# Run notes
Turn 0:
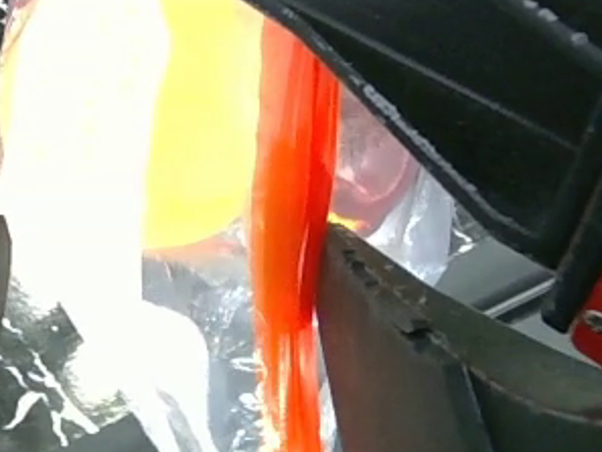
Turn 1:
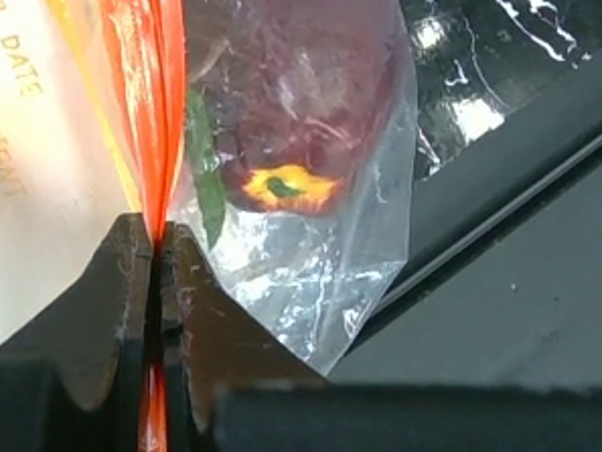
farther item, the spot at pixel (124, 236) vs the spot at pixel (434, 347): The spot at pixel (434, 347).
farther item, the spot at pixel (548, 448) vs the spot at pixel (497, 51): The spot at pixel (497, 51).
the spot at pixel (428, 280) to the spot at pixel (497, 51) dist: 4.1 in.
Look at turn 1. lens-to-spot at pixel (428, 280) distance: 13.9 in.
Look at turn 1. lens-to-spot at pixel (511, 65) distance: 14.0 in.
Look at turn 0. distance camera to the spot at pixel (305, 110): 5.3 in.
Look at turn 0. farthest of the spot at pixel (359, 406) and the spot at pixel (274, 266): The spot at pixel (274, 266).
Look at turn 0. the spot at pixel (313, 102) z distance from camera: 5.3 in.
